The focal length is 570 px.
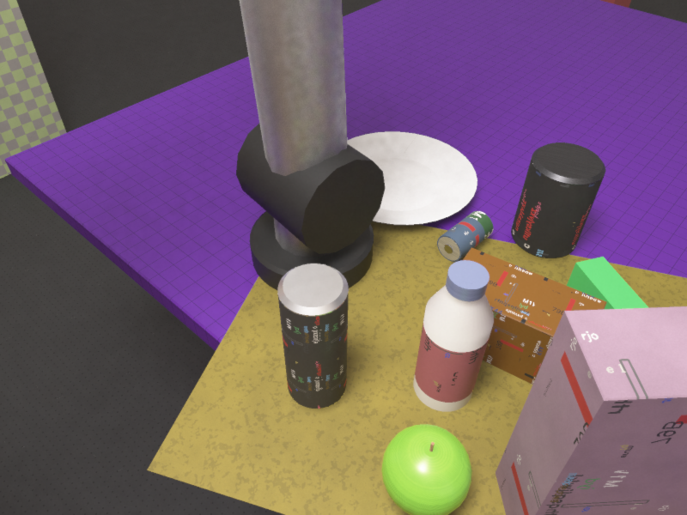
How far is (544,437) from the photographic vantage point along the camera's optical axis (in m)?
0.353

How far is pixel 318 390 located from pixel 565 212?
0.318 meters

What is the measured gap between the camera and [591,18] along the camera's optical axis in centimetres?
114.5

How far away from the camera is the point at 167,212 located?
2.271 feet

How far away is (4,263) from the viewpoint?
151.2cm

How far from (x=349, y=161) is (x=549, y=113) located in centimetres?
49.9

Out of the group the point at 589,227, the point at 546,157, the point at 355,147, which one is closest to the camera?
the point at 546,157

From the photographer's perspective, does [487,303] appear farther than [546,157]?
No

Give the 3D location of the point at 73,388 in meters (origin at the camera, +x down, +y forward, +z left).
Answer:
(0.285, 1.236, 0.588)

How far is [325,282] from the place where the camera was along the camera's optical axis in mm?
424

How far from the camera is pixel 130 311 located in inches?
54.95

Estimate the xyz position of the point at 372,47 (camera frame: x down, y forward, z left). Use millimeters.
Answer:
(-384, 1037, -53)

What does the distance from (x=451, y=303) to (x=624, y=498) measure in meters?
0.167

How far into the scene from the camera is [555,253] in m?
0.628

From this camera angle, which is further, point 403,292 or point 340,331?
point 403,292

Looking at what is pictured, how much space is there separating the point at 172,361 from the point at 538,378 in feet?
3.522

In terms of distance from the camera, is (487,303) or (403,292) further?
(403,292)

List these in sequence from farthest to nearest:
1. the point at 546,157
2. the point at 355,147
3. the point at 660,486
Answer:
1. the point at 355,147
2. the point at 546,157
3. the point at 660,486

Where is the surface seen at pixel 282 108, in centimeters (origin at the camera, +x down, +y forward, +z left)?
(-12.3, 46.7, 5.1)

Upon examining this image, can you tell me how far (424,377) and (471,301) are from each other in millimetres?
97

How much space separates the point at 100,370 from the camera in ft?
4.167

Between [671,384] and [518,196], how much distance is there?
463 mm

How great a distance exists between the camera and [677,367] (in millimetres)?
291
